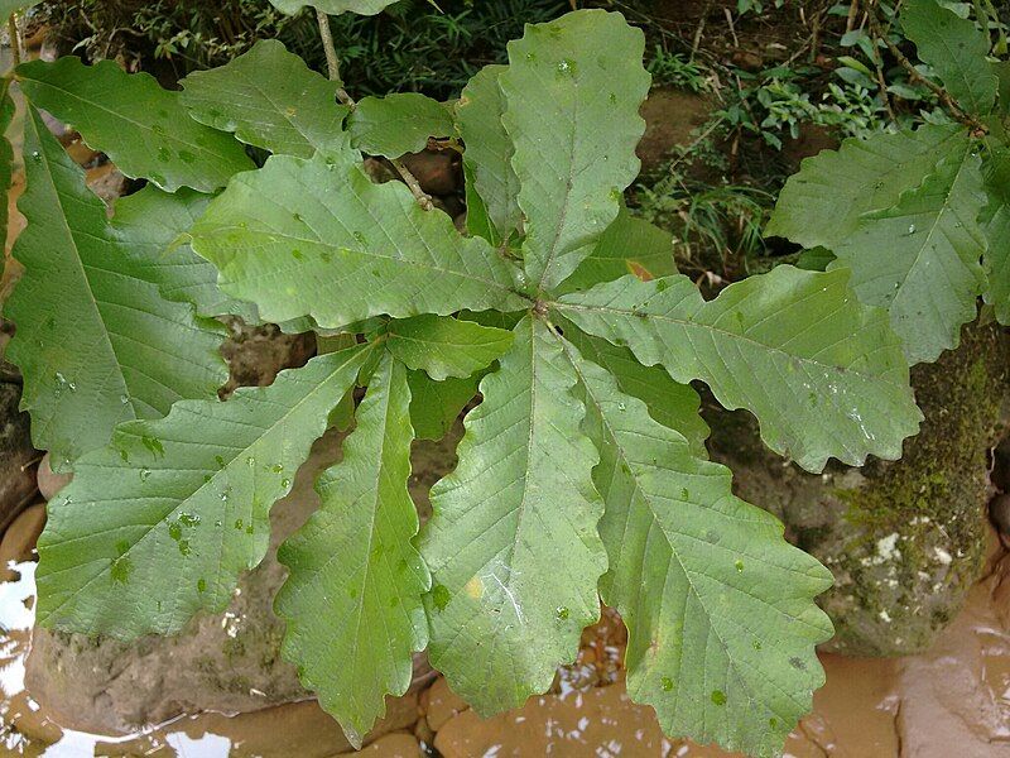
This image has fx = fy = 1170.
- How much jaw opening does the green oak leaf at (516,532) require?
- Something like 3.5 in.
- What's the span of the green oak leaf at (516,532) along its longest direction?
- Maybe 7.9 in.
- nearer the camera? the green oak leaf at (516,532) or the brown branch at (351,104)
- That would be the green oak leaf.
